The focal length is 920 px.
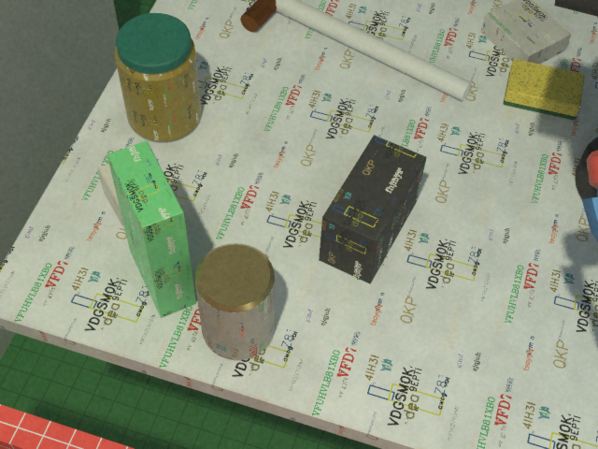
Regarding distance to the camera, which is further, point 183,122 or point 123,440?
point 123,440

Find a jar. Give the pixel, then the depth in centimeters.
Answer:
(158,76), 98.8 centimeters

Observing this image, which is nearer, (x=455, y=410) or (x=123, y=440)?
(x=455, y=410)

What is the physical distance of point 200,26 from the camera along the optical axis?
1.187 meters

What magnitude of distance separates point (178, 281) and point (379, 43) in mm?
424

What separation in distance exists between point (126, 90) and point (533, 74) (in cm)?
48.7

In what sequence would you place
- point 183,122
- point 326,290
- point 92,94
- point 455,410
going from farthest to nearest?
point 92,94 → point 183,122 → point 326,290 → point 455,410

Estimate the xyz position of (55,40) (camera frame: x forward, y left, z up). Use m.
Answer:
(1.711, 0.451, 0.340)

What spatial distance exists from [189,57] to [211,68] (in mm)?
144

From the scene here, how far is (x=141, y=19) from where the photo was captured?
1.011 m

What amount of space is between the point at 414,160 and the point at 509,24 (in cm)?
30.1

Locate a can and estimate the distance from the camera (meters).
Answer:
[235, 300], 0.843 meters

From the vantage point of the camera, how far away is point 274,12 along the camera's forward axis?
119.4 centimetres

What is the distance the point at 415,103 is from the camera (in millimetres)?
1125

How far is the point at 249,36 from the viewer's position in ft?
3.872

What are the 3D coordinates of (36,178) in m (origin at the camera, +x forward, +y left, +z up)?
(1.794, 0.509, 0.090)

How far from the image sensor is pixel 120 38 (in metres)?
0.994

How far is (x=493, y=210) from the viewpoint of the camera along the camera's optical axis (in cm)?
104.0

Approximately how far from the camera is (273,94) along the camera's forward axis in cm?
112.7
